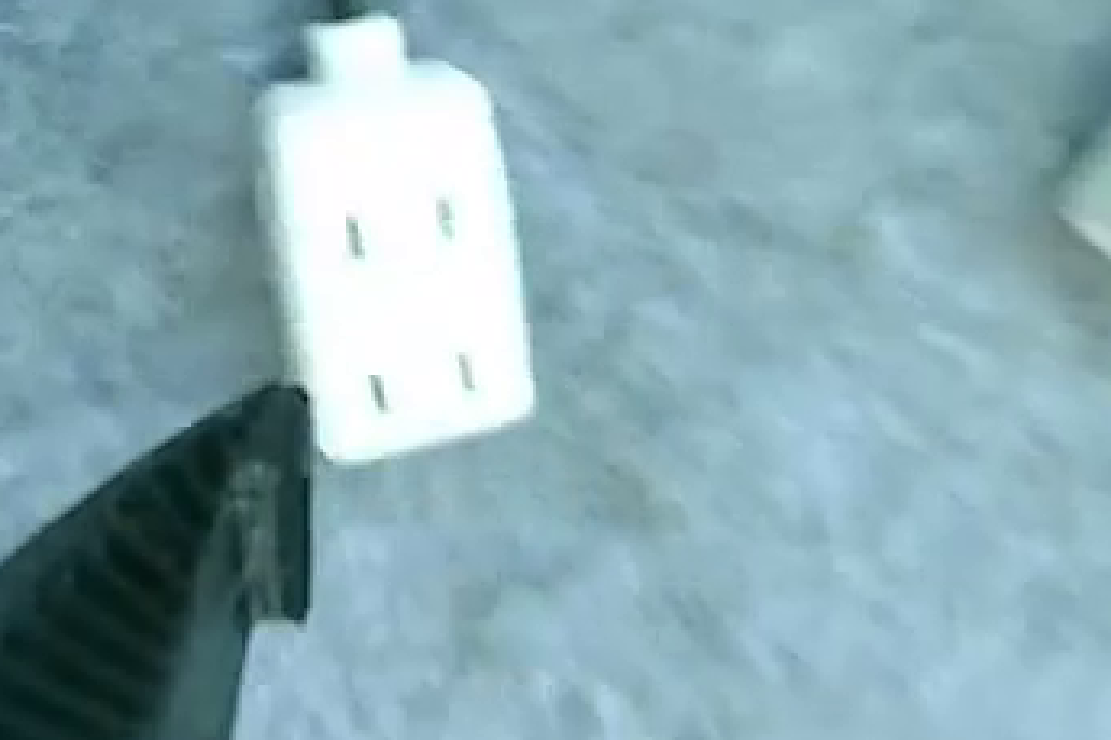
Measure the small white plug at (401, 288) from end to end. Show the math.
Actual size ≈ 5.8 cm
Opposite edges: (357, 22), (427, 442)
Apparent size = sqrt((427 - 357)^2 + (442 - 22)^2) = 426 px
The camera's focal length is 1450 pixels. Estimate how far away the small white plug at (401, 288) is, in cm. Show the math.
Depth = focal length * actual size / apparent size = 1450 * 5.8 / 426 = 19.7 cm
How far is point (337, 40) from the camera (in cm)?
19.2
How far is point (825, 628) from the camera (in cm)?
22.0
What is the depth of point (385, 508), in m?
0.207
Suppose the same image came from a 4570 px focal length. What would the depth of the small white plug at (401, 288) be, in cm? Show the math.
Depth = focal length * actual size / apparent size = 4570 * 5.8 / 426 = 62.2 cm
